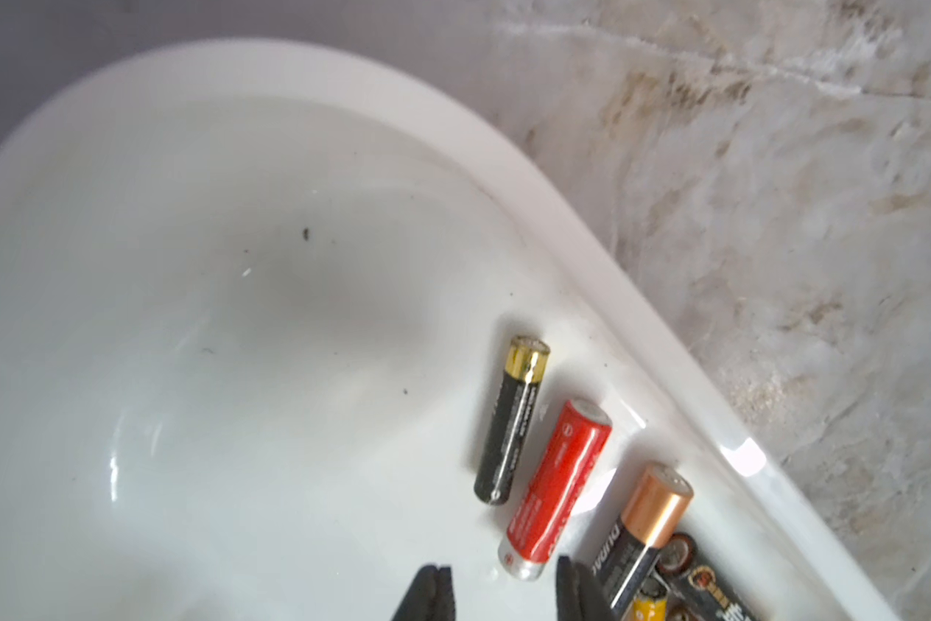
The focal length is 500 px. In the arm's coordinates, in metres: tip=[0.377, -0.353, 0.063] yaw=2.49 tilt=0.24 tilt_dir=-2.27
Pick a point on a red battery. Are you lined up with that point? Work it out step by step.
Red battery: pixel (554, 486)
Going straight down, the gripper lands at: (506, 466)
Error right in the picture ~ 0.014 m
Error up in the picture ~ -0.005 m
Picture right, in the arm's axes = (cos(yaw), sin(yaw)) = (cos(2.49), sin(2.49)) = (-0.795, 0.606)
Picture up, in the arm's axes = (-sin(yaw), cos(yaw)) = (-0.606, -0.795)
Move = error right * picture right + error up * picture up = 0.014 * (-0.795, 0.606) + (-0.005) * (-0.606, -0.795) = (-0.008, 0.012) m
Target = tip + move = (0.377, -0.353) + (-0.008, 0.012) = (0.369, -0.341) m
Distance to move = sqrt((-0.008)**2 + 0.012**2) = 0.014 m
Lined up (within 0.02 m)? 0.014 < 0.02, so yes
